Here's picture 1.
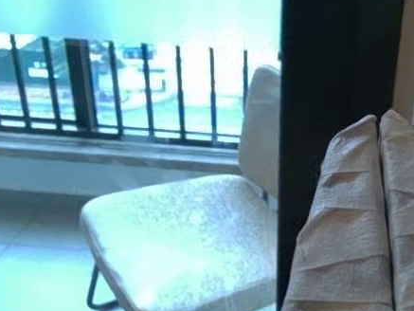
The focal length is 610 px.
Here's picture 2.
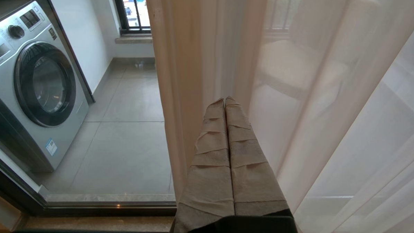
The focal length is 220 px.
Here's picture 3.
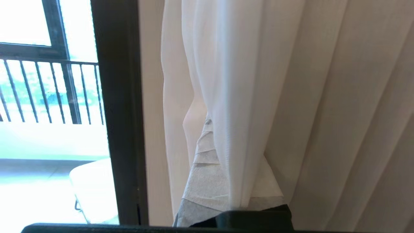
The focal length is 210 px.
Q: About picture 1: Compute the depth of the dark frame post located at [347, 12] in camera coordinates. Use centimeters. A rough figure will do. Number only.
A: 55
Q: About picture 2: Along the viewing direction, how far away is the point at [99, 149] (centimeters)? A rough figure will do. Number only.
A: 152
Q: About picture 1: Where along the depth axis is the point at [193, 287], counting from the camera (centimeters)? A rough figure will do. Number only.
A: 151
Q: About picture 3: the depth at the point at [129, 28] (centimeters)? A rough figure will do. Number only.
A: 33
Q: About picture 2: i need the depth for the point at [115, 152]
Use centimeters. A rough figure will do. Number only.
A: 150
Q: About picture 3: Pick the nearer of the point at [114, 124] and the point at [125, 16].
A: point at [125, 16]
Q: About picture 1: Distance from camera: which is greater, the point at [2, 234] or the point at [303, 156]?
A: point at [2, 234]
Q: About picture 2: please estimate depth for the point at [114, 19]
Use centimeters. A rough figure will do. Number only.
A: 198
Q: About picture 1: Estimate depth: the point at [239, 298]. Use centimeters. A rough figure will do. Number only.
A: 149
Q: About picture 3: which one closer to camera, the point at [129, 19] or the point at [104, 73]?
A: point at [129, 19]
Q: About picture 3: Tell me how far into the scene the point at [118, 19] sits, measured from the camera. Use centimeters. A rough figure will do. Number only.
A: 33
